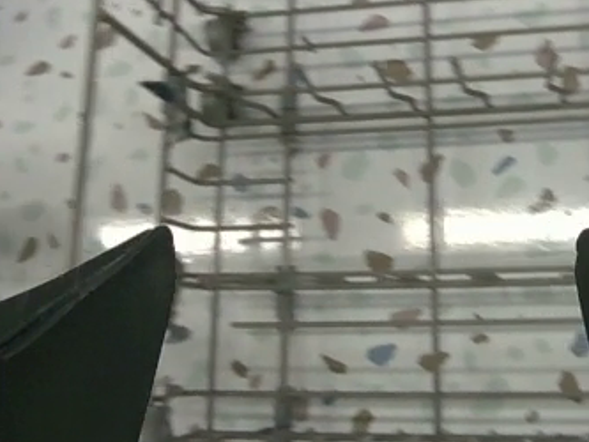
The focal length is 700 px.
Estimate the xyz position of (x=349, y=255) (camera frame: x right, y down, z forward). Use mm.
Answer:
(36, 22, 451)

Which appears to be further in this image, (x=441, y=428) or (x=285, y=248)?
(x=285, y=248)

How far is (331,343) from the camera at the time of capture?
0.447 metres

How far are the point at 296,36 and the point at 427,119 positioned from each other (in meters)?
0.111

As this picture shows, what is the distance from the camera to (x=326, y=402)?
0.443 meters

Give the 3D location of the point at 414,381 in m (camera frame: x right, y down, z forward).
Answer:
(0.074, 0.098, 0.429)

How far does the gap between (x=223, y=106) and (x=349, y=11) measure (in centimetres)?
11.1

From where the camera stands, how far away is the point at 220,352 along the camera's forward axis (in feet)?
1.531

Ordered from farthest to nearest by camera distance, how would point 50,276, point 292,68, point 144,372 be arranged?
point 50,276 > point 292,68 > point 144,372

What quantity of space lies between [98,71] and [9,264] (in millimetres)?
150

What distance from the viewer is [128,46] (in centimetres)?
51.6

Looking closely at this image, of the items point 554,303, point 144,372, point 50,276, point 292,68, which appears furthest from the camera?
point 50,276

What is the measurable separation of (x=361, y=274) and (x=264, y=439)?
0.372ft

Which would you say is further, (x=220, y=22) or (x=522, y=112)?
(x=220, y=22)

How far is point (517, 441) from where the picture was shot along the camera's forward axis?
1.340 ft

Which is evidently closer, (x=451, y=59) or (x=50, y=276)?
(x=451, y=59)

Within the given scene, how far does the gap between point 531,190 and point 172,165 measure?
243 mm

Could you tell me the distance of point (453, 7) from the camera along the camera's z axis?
45.2cm

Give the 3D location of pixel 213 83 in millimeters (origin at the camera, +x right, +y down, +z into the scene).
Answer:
(-56, -96, 490)

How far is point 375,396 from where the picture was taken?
0.432m

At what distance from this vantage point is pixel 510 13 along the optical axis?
0.440m

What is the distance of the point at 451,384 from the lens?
1.388 feet

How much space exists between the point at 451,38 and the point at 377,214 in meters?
0.128
